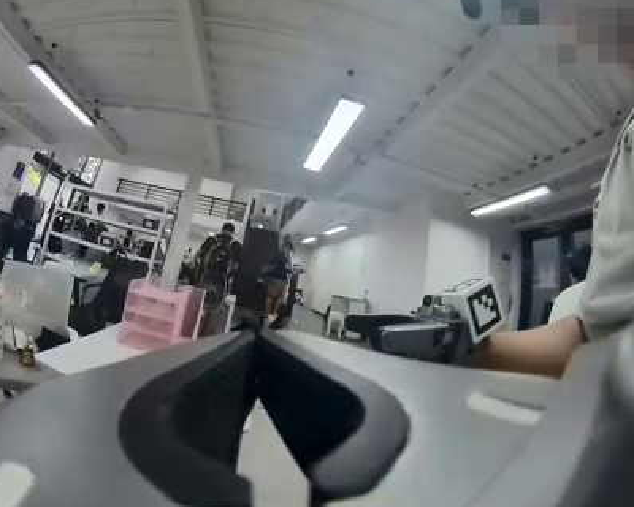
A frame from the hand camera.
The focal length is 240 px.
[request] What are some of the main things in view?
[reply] Gripper jaws, drawers, shelves, tables, ceiling lights, people
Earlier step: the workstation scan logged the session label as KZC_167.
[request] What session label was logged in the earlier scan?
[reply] KZC_167
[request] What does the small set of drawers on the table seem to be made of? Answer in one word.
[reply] Plastic
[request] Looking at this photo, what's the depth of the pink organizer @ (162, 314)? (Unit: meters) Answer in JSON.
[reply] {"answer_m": 0.9}
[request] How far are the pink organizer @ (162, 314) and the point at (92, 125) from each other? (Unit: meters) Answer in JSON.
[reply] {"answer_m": 2.9}
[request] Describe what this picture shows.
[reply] A wide view from a gripper with dark jaws shows a bright indoor workspace with tables, shelves, a pink drawer unit, several people, and a person's arm by a device with a black-and-white marker on the right.
